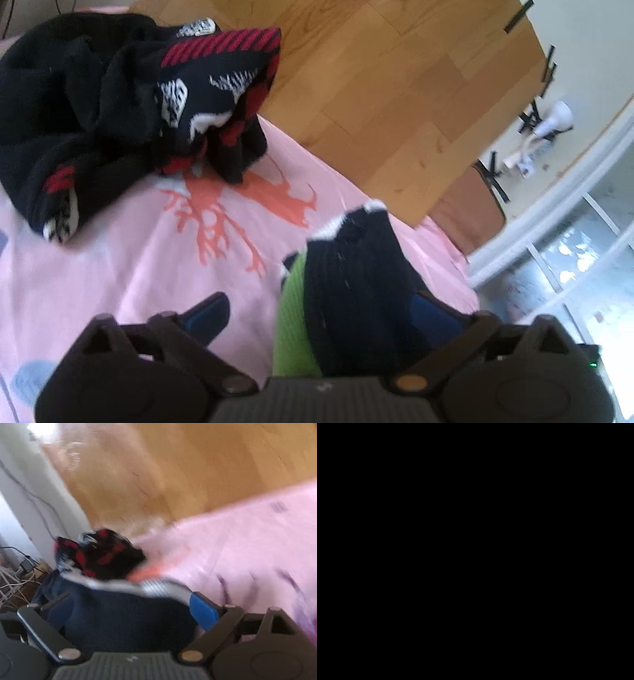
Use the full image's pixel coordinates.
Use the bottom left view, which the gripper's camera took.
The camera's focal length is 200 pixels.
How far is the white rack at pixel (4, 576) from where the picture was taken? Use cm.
65.5 cm
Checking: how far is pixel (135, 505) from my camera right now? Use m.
0.492 m
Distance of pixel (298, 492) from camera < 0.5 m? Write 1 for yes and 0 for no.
1
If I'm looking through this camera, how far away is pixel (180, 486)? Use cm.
41.7 cm
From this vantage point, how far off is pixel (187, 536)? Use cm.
47.9 cm
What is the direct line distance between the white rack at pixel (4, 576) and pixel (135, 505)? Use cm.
63.0 cm
